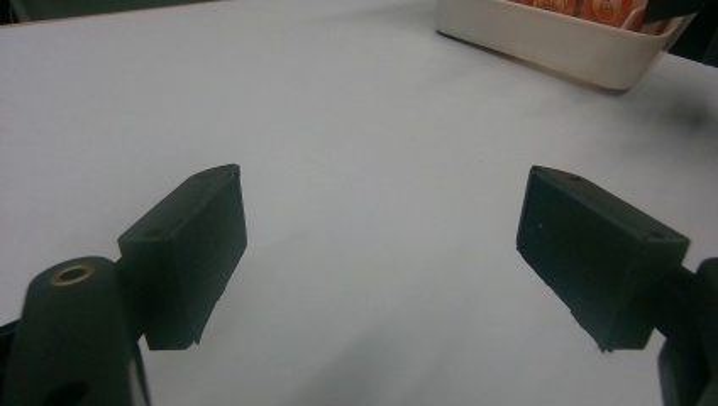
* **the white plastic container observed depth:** 31.3cm
